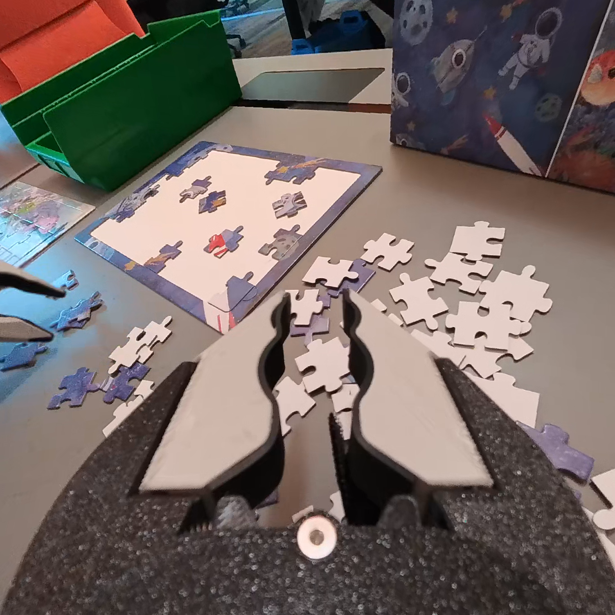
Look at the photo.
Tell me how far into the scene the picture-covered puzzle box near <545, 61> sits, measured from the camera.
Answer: ~0.214 m
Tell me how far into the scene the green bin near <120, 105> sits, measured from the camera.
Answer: ~0.440 m
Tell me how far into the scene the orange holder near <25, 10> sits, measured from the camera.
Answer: ~0.565 m
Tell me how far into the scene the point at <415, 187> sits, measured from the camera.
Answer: ~0.286 m
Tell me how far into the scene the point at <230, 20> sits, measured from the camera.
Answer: ~4.767 m
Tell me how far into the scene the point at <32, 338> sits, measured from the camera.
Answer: ~0.273 m
